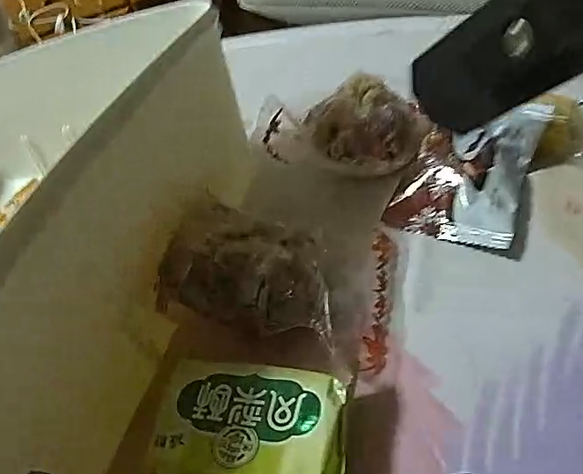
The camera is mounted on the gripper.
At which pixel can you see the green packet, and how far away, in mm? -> (251, 433), 138 millimeters
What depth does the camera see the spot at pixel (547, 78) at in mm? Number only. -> 84
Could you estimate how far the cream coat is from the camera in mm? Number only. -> can't see any cream coat
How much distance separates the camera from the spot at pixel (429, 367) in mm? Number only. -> 160
